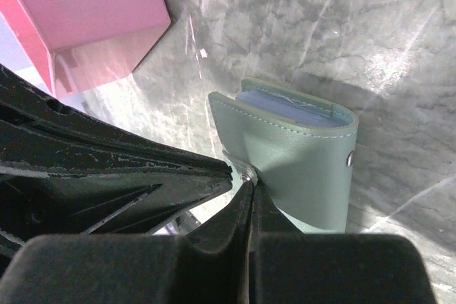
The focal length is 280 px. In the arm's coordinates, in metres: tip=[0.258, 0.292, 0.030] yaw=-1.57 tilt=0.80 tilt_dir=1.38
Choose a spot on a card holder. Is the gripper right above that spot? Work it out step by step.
Card holder: at (288, 131)
Spot straight below the gripper: (289, 162)
Gap right in the picture ≈ 0.018 m
Gap up in the picture ≈ 0.046 m
Picture right, in the arm's axes = (cos(yaw), sin(yaw)) = (cos(-1.57), sin(-1.57)) = (0.001, -1.000)
Picture up, in the arm's axes = (-sin(yaw), cos(yaw)) = (1.000, 0.001)
Move = gap right × picture right + gap up × picture up = 0.018 × (0.001, -1.000) + 0.046 × (1.000, 0.001) = (0.046, -0.018) m
New position = tip + move = (0.258, 0.292) + (0.046, -0.018) = (0.304, 0.274) m
Length of the move = √(0.046² + (-0.018)²) = 0.049 m
Lined up (within 0.02 m)? 0.049 ≥ 0.02, so no
